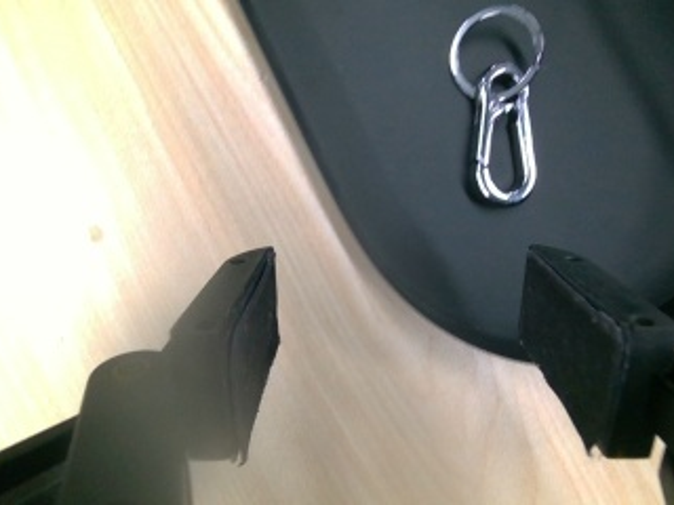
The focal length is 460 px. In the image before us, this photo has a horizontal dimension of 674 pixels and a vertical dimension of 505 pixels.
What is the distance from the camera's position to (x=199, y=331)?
0.071m

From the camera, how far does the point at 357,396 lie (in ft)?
0.558

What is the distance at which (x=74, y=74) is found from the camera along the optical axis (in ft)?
0.570

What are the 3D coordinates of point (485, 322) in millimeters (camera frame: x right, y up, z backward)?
(54, -26, -164)

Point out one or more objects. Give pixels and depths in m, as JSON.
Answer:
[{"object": "silver carabiner", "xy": [500, 144], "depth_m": 0.161}]

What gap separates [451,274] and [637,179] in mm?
74

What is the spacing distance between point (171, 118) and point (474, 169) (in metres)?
0.112

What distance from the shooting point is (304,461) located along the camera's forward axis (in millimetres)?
173

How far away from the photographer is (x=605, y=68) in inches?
6.16

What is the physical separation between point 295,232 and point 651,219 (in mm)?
128

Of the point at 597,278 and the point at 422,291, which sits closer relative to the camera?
the point at 597,278

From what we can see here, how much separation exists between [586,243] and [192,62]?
0.517ft

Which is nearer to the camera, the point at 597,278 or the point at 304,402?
the point at 597,278

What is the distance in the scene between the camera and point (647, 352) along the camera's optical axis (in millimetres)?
66

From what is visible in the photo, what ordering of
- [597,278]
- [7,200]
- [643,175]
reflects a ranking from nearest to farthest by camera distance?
[597,278] → [643,175] → [7,200]

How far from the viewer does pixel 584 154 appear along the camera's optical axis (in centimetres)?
15.9

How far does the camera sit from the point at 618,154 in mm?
158

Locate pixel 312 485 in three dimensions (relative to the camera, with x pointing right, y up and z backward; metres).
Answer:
(-0.009, -0.088, -0.173)
